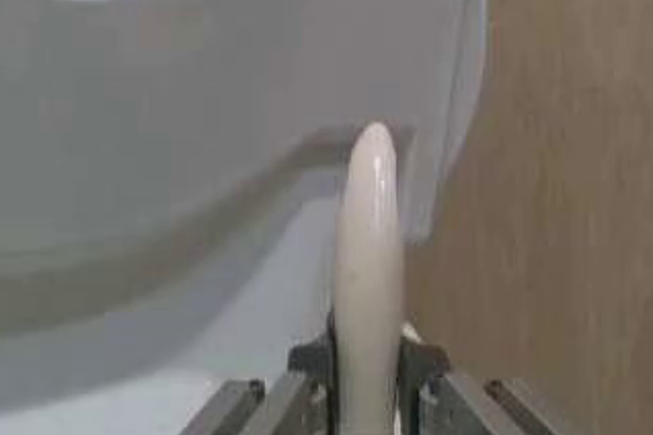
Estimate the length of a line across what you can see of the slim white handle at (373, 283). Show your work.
Real size ~ 2.0 cm
Endpoints: (335, 283), (401, 283)
Apparent size = 401 - 335 = 66 px
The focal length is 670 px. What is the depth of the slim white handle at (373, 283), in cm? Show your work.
Depth = focal length * real size / apparent size = 670 * 2.0 / 66 = 20.3 cm
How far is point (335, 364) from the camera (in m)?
0.20
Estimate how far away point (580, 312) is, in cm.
61.5
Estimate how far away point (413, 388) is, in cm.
18.0
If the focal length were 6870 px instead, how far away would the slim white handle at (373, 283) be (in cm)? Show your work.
Depth = focal length * real size / apparent size = 6870 * 2.0 / 66 = 208.2 cm
